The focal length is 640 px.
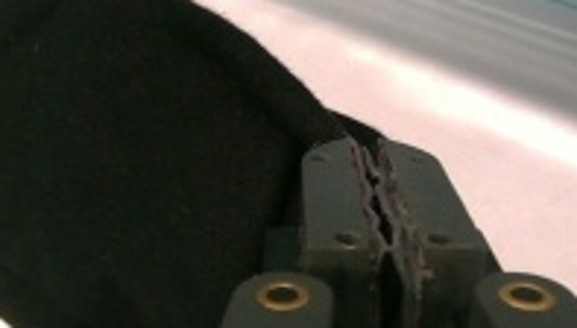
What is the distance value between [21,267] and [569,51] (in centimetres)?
14.1

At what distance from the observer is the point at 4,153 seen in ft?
0.578

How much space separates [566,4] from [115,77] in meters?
0.117

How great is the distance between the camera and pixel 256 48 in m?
0.167

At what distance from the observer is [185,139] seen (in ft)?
0.529

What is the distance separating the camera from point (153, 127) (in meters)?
0.166

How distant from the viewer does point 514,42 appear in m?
0.148

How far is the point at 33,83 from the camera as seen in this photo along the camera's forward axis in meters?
0.184

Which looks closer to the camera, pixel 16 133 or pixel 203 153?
pixel 203 153

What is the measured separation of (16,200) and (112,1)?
2.51 inches

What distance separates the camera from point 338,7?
0.560 feet

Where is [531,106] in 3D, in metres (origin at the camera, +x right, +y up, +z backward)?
(0.054, 0.013, -0.140)

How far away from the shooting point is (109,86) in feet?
0.577

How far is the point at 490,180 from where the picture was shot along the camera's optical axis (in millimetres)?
136

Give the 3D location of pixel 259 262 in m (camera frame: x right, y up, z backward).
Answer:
(-0.006, -0.021, -0.136)

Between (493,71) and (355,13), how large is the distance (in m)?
0.041

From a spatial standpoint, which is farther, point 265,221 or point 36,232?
point 36,232

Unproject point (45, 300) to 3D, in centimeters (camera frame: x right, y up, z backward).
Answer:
(-5.8, -3.2, -15.3)

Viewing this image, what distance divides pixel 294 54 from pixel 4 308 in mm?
97
